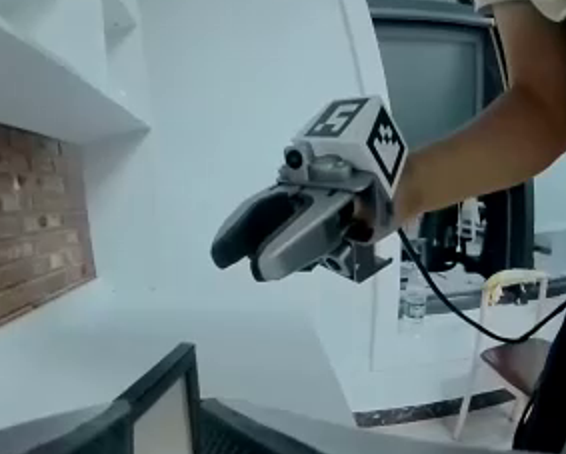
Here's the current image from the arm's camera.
> What's the range from the camera to point 197,157 in inches? No need to be exact.
40 in
> What's the range from the camera to point 245,385 in inches? No need to be exact.
16 in
> What's the range from the camera to point 411,185 in inches? No need to be exact.
12 in
> What's the range from the camera to point 209,337 in inches? No need to be exact.
23 in
> What's the range from the camera to point 261,329 in inches? No need to be exact.
25 in
